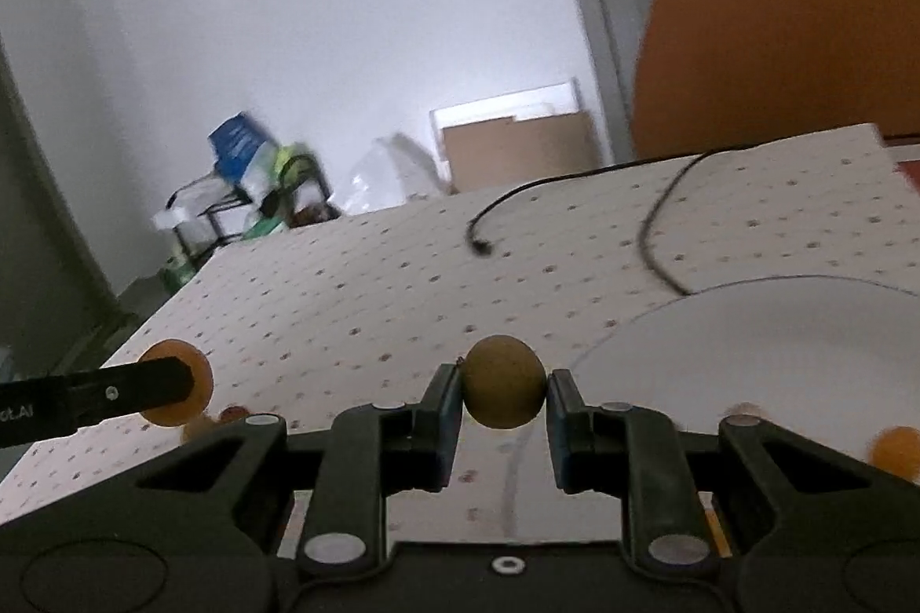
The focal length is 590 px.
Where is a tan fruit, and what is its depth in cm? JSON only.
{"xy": [501, 374], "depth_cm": 12.6}
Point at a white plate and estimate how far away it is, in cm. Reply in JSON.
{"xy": [842, 360], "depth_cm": 22.9}
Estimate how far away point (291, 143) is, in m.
1.943
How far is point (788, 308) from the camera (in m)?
0.251
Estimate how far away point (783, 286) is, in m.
0.256
